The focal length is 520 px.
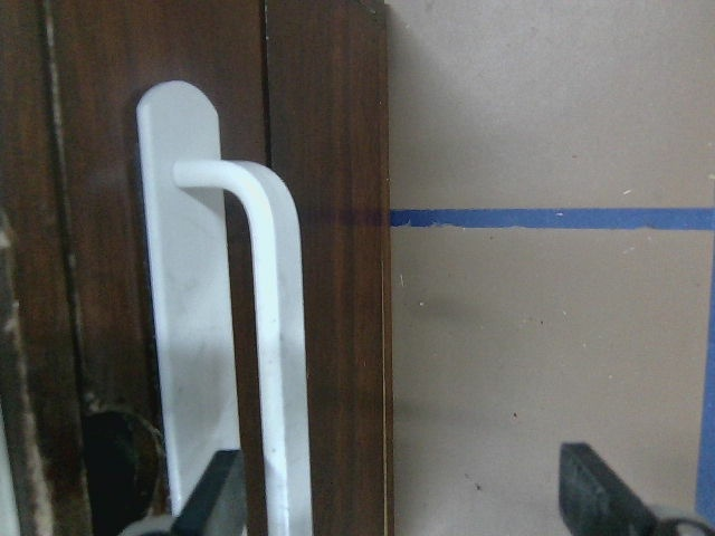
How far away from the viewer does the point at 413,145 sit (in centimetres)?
28.0

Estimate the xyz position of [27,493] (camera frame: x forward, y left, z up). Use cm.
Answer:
(11.4, 7.5, -5.1)

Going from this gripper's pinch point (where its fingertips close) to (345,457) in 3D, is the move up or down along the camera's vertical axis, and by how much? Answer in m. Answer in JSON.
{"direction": "down", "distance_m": 0.034}

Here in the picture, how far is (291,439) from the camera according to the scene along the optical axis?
14.0 centimetres

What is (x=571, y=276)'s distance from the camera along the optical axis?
254mm

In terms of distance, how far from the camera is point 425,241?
0.934ft

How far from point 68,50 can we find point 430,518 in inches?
11.69

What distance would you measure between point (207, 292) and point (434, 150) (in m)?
0.17

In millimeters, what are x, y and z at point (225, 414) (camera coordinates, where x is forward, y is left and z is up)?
(160, 43, -47)

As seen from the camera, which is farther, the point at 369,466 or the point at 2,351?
the point at 369,466

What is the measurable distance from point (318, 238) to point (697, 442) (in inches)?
7.89

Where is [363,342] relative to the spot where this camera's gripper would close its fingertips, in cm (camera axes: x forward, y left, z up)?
(10.6, 1.1, 2.0)

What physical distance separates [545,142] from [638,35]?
2.31 inches

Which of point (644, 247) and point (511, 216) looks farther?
point (511, 216)

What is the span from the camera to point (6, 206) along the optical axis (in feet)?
0.34

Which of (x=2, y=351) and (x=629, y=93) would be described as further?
(x=629, y=93)

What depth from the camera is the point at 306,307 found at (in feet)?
0.69

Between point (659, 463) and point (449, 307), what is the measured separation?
126 mm

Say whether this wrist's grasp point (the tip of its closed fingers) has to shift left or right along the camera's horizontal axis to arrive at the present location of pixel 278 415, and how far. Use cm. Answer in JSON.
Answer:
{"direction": "left", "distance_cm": 3.3}

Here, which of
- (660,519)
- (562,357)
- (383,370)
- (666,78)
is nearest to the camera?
(660,519)

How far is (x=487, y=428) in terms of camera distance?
0.28 metres

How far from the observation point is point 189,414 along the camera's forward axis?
0.484 ft

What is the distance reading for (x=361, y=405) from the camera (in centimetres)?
26.6

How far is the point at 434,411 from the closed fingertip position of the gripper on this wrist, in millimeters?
142

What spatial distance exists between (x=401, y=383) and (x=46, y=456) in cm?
21.2

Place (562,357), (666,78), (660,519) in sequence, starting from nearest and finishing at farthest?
(660,519)
(666,78)
(562,357)

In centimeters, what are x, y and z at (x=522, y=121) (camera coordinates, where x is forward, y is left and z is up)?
(25.4, -7.8, 7.1)
